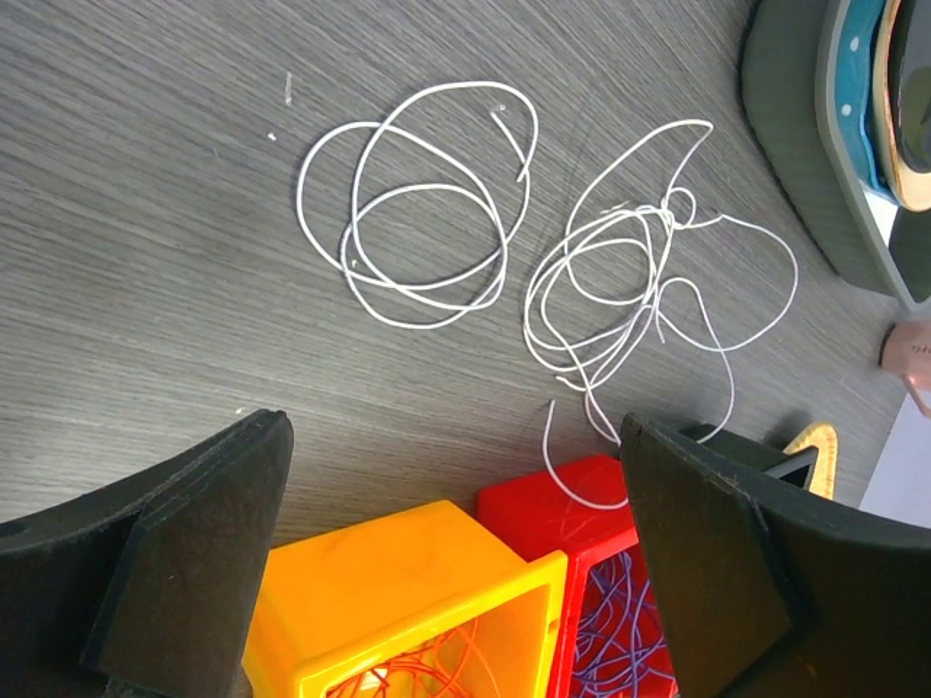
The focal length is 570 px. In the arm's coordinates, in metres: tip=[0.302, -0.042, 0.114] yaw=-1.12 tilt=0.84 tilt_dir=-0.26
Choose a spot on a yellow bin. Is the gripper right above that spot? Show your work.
Yellow bin: at (354, 596)
Spot straight below the gripper: (305, 342)
Error right in the picture ≈ -0.004 m
Error up in the picture ≈ -0.090 m
Picture right, in the arm's axes = (cos(yaw), sin(yaw)) = (cos(-1.12), sin(-1.12)) = (0.436, -0.900)
Picture up, in the arm's axes = (-sin(yaw), cos(yaw)) = (0.900, 0.436)
Move = error right × picture right + error up × picture up = -0.004 × (0.436, -0.900) + (-0.090) × (0.900, 0.436) = (-0.083, -0.036) m
Target = tip + move = (0.302, -0.042) + (-0.083, -0.036) = (0.219, -0.078) m
Length of the move = √((-0.083)² + (-0.036)²) = 0.090 m
Lined up (within 0.02 m)? 0.090 ≥ 0.02, so no
